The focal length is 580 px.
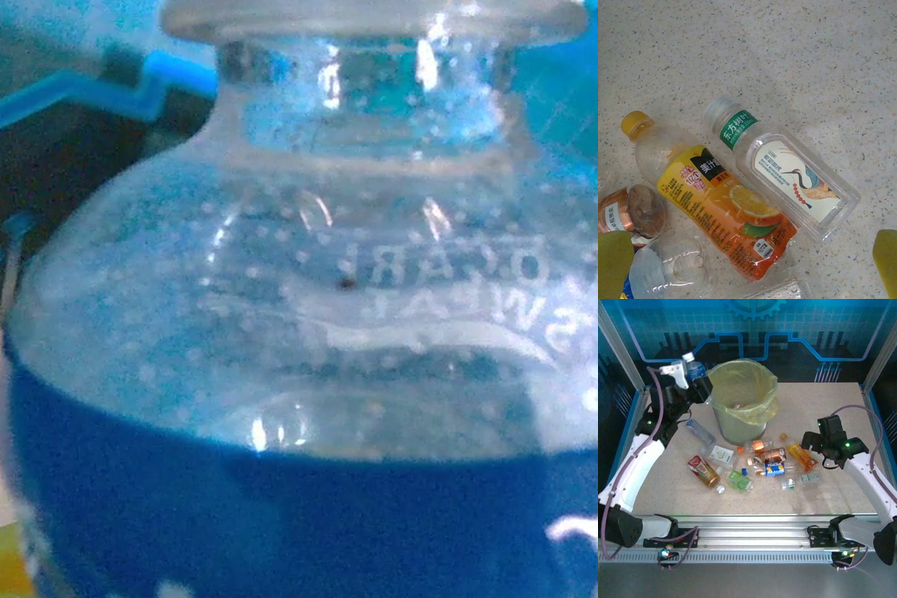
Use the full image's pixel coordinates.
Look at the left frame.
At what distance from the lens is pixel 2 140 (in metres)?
0.423

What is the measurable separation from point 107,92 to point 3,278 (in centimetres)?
19.8

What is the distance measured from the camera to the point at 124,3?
37.7 centimetres

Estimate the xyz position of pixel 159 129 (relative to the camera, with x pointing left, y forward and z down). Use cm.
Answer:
(10.5, 44.1, -12.8)

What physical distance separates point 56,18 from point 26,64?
0.039 m

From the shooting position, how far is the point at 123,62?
402 mm

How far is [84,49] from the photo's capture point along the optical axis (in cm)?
39.1

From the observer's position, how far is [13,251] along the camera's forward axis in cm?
49.0

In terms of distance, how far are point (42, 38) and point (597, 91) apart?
1.445 feet

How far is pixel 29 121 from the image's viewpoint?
41.8cm

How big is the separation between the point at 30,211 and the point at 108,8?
6.86 inches

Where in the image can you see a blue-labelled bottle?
(378, 437)

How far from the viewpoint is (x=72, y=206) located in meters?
0.472

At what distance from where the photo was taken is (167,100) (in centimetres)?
42.7

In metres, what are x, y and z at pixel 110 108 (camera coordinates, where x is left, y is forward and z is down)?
(0.135, 0.422, -0.137)
